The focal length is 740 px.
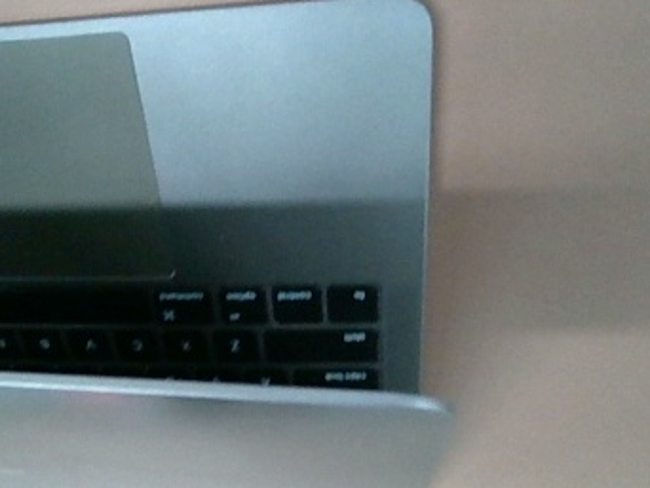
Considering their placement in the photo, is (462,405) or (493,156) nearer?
(493,156)

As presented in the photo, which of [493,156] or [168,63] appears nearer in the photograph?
[168,63]

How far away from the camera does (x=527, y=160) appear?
0.753 feet

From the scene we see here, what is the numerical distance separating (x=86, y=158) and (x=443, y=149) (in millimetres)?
109

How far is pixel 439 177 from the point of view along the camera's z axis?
23.4 centimetres

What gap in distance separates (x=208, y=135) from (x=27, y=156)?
0.060m

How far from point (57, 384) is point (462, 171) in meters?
0.135

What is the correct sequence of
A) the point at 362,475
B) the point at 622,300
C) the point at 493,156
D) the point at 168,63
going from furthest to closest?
the point at 362,475 → the point at 622,300 → the point at 493,156 → the point at 168,63

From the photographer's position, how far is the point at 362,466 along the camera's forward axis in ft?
0.861

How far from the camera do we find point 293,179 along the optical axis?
22.5cm

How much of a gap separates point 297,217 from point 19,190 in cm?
9.1

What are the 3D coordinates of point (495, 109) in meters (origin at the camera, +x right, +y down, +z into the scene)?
(0.048, -0.039, 0.222)

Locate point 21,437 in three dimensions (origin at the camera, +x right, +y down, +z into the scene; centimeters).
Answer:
(-10.5, 6.7, 24.2)

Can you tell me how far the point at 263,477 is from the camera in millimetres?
278

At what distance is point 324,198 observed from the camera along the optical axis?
8.99 inches

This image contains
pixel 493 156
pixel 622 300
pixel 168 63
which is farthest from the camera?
pixel 622 300

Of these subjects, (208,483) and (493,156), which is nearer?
(493,156)

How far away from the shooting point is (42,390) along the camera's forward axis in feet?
0.636

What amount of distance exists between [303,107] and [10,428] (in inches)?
5.57

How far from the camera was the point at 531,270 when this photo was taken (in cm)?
25.0

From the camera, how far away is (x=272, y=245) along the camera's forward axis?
0.238 m

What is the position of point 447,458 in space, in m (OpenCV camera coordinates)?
(0.049, 0.086, 0.299)

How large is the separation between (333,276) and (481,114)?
67 millimetres
